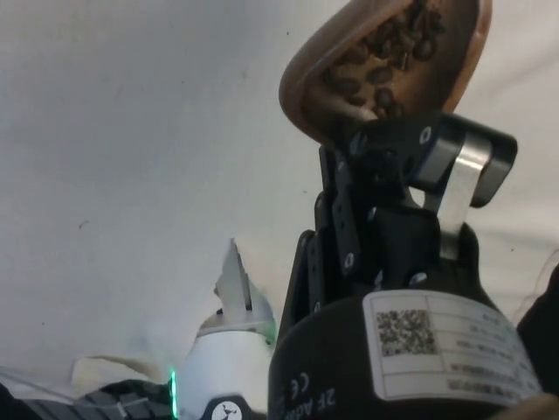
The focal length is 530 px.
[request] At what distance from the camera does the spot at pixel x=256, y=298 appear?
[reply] 0.703 metres
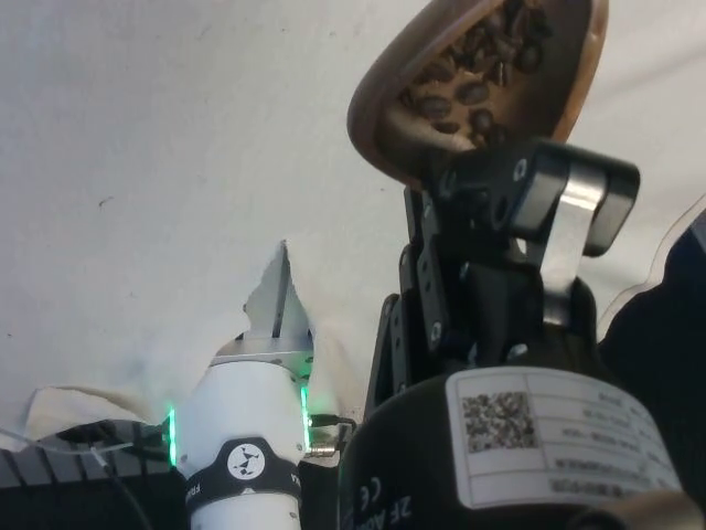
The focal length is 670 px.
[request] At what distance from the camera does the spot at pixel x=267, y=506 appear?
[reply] 0.669 metres
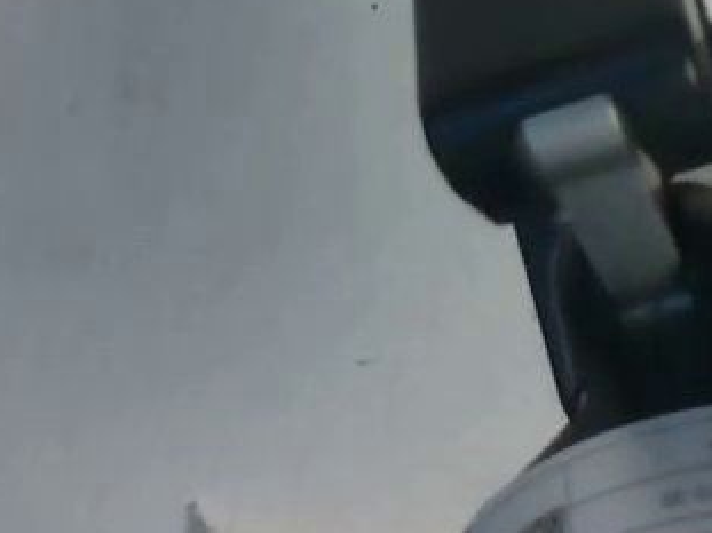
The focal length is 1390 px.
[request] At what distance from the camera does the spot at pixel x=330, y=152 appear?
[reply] 0.457 metres
